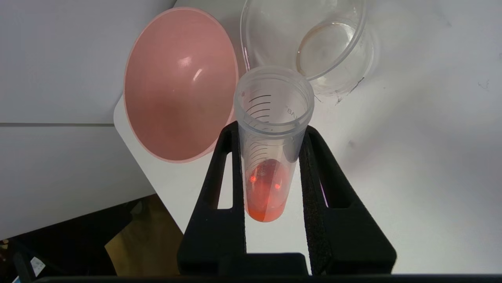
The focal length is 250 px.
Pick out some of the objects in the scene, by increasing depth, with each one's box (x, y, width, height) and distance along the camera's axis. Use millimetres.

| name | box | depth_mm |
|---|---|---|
| clear plastic cup | [240, 0, 134, 96] | 246 |
| pink bowl | [124, 7, 114, 156] | 308 |

